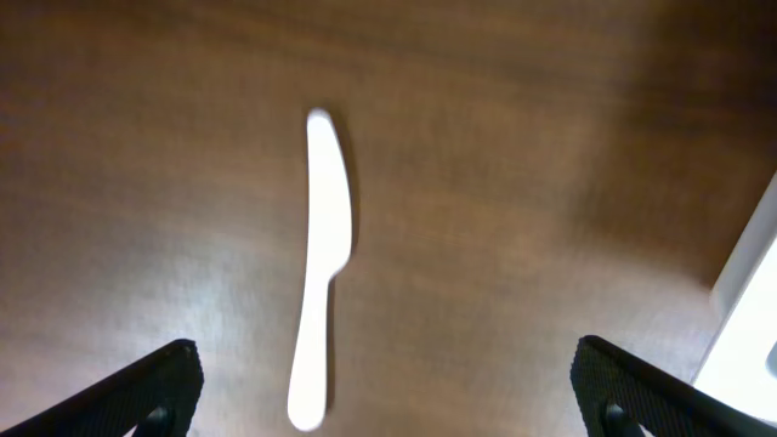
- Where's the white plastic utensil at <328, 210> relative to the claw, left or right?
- Left, judging by the image.
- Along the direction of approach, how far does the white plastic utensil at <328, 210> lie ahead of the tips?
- Roughly 11 centimetres ahead of the tips.
